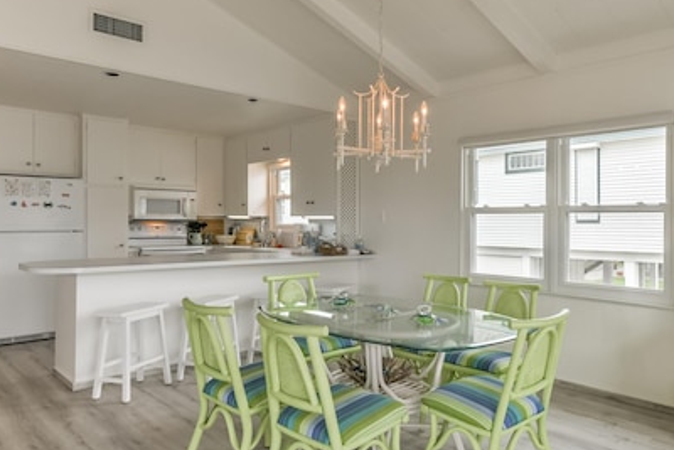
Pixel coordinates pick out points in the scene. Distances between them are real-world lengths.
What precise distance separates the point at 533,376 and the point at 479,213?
251cm

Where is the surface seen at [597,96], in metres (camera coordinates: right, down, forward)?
(1.95, -0.96, 3.61)

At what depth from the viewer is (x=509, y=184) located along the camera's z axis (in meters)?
4.28

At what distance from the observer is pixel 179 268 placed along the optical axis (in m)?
4.54

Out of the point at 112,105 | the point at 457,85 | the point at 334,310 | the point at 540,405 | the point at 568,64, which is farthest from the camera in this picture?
the point at 112,105

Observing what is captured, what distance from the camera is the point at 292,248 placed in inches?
256

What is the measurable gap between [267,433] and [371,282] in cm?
280

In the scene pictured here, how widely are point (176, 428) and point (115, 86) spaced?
3137 millimetres

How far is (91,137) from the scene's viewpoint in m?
6.22

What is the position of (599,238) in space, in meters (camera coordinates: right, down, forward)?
(2.00, 0.10, 3.68)

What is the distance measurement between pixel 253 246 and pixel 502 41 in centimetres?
441

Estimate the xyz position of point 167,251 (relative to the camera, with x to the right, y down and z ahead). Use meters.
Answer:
(-2.13, 0.35, 7.03)

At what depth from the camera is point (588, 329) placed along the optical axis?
3.69 metres

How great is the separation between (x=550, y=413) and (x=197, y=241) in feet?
17.8

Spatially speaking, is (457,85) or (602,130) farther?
(457,85)

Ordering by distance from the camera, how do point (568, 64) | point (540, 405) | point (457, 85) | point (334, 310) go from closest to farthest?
point (540, 405), point (334, 310), point (568, 64), point (457, 85)

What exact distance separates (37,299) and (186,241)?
1.90m

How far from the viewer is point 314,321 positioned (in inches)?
114

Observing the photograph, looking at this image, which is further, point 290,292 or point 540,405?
point 290,292

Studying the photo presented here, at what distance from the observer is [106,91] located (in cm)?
518

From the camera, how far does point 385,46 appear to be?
4.45 m

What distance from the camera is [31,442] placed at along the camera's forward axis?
325 cm

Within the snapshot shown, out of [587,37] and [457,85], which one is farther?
[457,85]
